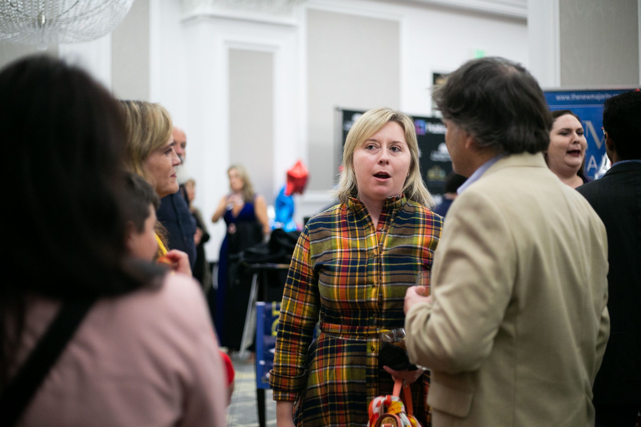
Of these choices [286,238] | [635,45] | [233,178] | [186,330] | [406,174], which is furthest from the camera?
[233,178]

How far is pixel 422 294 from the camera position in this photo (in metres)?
1.46

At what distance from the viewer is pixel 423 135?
898cm

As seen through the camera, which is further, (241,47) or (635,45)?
(241,47)

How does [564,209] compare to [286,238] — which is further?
[286,238]

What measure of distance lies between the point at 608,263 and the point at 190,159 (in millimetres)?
6712

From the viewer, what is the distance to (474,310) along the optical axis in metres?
1.22

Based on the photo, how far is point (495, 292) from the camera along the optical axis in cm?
123

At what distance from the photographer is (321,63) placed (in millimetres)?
9062

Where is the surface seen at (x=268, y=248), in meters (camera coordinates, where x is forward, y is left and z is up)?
(4.78, 0.41, -0.28)

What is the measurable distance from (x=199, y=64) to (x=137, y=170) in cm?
645

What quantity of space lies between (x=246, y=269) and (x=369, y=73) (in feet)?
18.6

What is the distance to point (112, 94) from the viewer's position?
930 millimetres

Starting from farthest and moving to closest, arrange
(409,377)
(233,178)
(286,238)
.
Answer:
(233,178)
(286,238)
(409,377)

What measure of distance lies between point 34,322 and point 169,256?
0.71 metres

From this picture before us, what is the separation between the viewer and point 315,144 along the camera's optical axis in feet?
29.6

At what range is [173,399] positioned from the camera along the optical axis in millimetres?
858

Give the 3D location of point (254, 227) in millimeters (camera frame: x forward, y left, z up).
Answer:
(6504, 715, -147)

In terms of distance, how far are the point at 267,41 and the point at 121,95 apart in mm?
2219

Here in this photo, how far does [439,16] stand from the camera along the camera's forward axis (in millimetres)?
10219

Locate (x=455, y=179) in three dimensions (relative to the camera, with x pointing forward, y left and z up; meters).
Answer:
(4.16, -0.94, 0.23)

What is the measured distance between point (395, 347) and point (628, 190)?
1.04 metres

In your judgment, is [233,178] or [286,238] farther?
[233,178]
